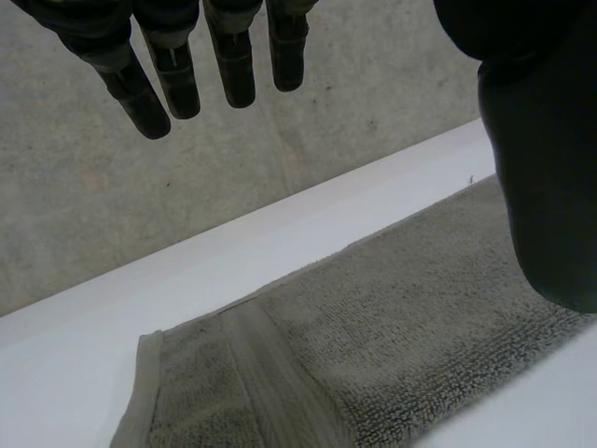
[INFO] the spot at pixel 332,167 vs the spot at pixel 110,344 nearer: spot at pixel 110,344
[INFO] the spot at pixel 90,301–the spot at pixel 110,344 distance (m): 0.162
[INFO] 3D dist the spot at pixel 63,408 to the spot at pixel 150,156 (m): 0.404
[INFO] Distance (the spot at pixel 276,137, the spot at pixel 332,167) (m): 0.132
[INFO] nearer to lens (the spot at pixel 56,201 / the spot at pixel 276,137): spot at pixel 56,201
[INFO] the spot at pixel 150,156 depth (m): 0.602
